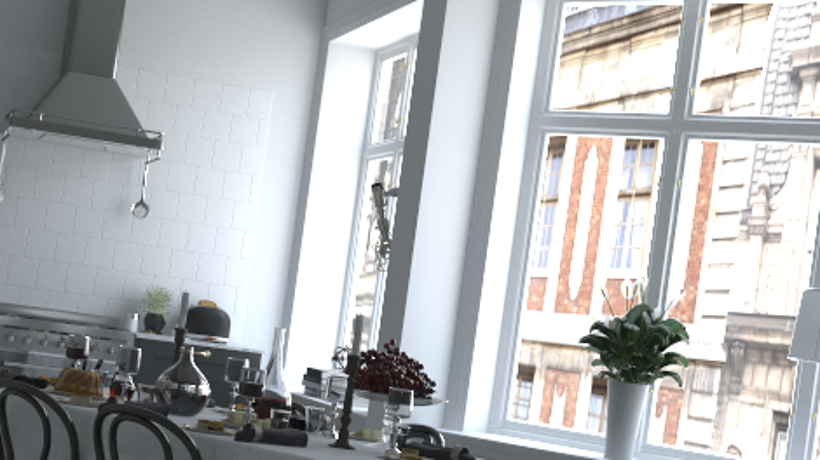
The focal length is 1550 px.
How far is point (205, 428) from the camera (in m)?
4.862
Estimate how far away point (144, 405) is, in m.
5.098
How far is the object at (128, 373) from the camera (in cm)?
535.7
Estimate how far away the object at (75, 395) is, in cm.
568.6
